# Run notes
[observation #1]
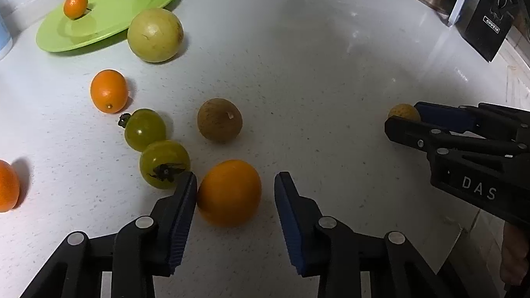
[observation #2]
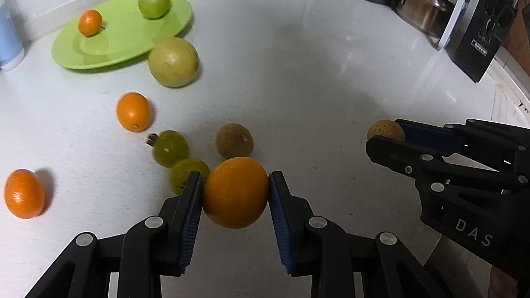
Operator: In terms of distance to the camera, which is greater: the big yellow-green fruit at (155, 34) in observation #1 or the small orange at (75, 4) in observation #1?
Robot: The small orange
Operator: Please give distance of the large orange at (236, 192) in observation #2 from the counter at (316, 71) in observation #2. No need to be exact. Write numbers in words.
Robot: Twenty-one centimetres
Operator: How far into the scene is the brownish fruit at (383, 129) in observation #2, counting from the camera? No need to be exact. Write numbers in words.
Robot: Fourteen centimetres
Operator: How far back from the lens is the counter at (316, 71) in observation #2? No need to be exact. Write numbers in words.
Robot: Twenty-seven centimetres
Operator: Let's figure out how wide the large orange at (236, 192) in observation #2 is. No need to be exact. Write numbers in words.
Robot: Three centimetres
